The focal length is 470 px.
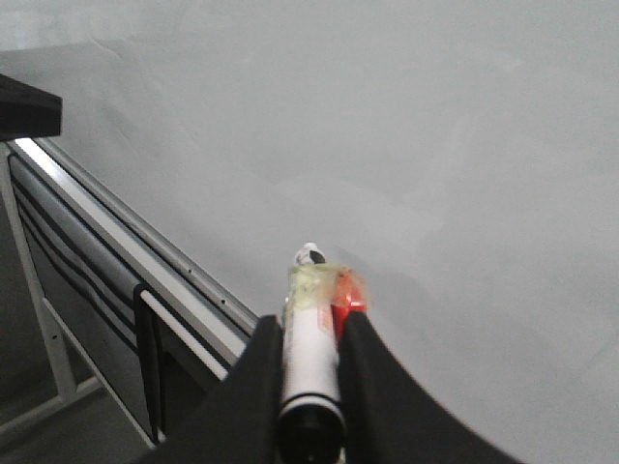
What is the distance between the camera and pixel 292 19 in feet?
0.78

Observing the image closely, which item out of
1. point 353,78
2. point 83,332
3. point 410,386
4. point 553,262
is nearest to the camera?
point 410,386

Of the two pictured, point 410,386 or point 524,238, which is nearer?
point 410,386

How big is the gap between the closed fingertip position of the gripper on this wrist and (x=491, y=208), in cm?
11.1

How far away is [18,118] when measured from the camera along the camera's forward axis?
10.19 inches

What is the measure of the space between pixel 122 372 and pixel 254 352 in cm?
66.7

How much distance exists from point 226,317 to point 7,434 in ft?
3.32

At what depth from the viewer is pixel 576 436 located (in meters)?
0.20

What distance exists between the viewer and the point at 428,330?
0.772 ft

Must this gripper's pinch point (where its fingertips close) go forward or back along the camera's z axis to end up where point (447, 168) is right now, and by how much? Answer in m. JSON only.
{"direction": "forward", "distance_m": 0.084}

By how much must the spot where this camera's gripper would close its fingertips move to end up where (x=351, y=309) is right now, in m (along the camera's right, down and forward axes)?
(0.009, -0.010, 0.000)

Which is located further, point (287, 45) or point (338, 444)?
point (287, 45)

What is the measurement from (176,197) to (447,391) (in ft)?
0.82

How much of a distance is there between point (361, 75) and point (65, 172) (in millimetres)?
508

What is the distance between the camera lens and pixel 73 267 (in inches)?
26.12

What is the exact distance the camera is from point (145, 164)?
0.40 m

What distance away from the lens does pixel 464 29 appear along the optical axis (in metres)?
0.18

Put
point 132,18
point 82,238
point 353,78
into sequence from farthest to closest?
1. point 82,238
2. point 132,18
3. point 353,78

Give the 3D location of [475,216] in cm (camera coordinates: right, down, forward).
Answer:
(6.8, -0.2, 19.9)

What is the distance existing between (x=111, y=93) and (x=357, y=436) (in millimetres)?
398

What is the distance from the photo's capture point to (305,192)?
26.9 centimetres

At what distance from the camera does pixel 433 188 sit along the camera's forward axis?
0.21 metres

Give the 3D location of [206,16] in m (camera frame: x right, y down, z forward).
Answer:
(-0.064, -0.123, 0.286)

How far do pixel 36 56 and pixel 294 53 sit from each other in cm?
40.5

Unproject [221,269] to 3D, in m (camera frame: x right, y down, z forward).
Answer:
(-0.072, 0.037, 0.367)

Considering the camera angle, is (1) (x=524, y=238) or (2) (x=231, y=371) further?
(1) (x=524, y=238)

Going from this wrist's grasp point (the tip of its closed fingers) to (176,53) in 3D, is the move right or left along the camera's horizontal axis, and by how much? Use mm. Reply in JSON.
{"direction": "left", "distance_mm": 93}
